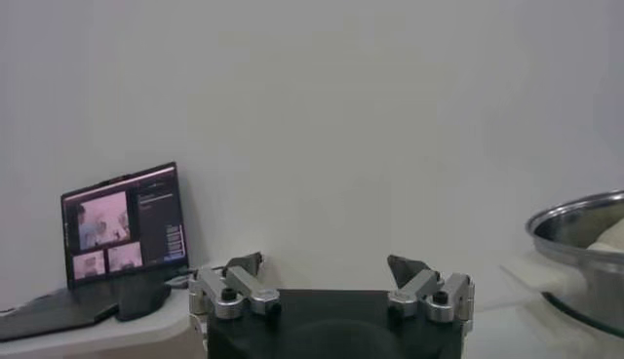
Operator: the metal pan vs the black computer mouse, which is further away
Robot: black computer mouse
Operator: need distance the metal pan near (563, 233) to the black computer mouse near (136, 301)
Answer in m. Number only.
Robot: 0.619
